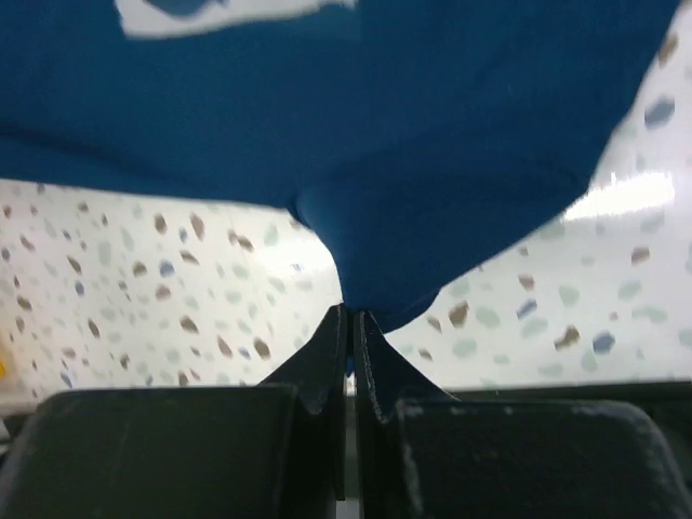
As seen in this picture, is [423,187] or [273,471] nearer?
[273,471]

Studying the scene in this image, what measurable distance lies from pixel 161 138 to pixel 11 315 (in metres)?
0.325

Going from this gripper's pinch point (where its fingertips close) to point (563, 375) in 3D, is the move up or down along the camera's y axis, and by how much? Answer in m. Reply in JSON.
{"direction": "down", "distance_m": 0.059}

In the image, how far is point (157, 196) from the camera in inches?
13.99

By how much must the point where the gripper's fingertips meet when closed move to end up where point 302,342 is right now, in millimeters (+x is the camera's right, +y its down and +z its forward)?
(-43, 47, 212)

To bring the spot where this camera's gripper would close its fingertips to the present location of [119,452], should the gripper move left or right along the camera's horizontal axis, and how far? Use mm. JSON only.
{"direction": "left", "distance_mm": 16}

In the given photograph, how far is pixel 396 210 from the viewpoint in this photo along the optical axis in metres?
0.287

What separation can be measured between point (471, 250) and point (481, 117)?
83 mm

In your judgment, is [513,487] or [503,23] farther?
[503,23]

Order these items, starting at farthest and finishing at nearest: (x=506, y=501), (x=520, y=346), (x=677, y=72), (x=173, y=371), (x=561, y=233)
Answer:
1. (x=173, y=371)
2. (x=520, y=346)
3. (x=561, y=233)
4. (x=677, y=72)
5. (x=506, y=501)

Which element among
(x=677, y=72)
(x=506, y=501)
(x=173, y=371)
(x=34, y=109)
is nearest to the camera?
(x=506, y=501)

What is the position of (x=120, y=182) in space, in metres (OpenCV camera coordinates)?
(-0.199, -0.071, 0.359)

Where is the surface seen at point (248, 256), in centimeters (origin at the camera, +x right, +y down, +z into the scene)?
(-8.7, -0.8, 34.9)

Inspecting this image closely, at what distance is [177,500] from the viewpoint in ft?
0.095

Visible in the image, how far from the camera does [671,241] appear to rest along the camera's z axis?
249mm

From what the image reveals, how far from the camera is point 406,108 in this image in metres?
0.267

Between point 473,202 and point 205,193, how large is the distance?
0.675 feet

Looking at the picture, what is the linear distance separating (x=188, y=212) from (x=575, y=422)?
36.1 cm

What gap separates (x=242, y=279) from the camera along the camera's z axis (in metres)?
0.359

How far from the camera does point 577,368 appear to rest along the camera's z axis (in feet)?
0.962

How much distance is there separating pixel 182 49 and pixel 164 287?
0.203 metres

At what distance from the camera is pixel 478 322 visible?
0.305m

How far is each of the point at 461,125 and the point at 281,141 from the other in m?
0.125

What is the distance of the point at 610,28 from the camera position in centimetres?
21.9

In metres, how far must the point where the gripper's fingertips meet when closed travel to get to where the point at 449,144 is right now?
0.162

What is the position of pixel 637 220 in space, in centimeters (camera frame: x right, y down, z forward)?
(16.8, -2.7, 25.0)

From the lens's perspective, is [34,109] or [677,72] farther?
[34,109]
